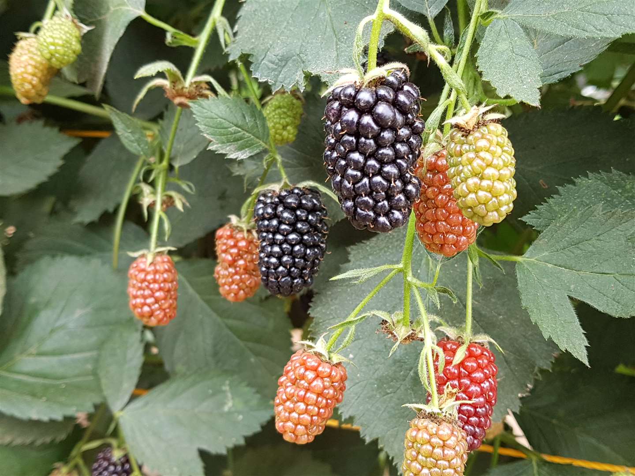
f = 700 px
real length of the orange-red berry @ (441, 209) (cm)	2.3
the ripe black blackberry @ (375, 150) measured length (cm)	3.2
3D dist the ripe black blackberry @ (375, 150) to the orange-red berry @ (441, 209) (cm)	2.2
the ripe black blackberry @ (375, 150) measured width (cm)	2.0
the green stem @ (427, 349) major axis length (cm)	2.8
